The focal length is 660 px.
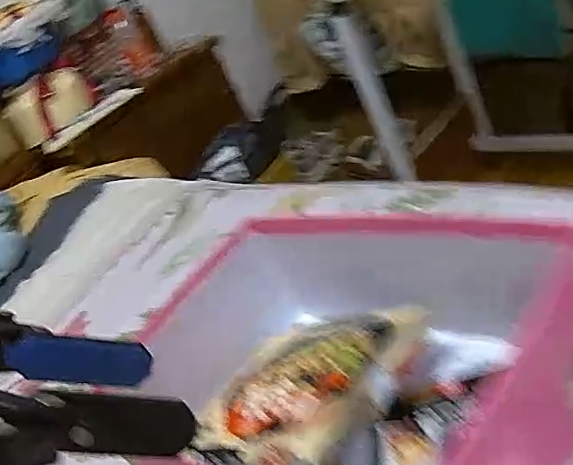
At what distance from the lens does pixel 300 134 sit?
6.634 ft

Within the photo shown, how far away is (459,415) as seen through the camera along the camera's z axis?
390mm

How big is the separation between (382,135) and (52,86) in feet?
2.553

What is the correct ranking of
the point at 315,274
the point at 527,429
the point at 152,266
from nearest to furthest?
the point at 527,429
the point at 315,274
the point at 152,266

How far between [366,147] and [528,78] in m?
0.450

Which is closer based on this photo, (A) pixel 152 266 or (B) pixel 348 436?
(B) pixel 348 436

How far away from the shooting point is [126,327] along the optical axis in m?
0.748

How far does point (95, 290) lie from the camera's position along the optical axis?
2.922ft

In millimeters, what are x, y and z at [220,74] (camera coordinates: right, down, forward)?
(-167, -385, 1582)

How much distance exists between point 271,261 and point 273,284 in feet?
0.074

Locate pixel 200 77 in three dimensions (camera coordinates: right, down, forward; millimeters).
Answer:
(-209, -368, 1543)

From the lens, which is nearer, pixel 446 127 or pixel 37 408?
pixel 37 408

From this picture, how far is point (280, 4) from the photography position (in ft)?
6.322

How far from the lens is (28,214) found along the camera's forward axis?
1286 millimetres

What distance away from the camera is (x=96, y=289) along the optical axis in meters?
0.887

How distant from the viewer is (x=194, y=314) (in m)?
0.514

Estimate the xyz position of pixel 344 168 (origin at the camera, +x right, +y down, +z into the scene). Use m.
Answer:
(0.150, -0.171, 1.782)

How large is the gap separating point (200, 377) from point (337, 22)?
79.4 centimetres

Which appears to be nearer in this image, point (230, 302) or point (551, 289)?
point (551, 289)

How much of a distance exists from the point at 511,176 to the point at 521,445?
1.212 metres

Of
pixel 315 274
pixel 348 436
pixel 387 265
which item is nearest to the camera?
pixel 348 436

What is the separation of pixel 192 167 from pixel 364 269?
1087 millimetres

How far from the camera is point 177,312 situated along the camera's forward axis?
1.654 ft
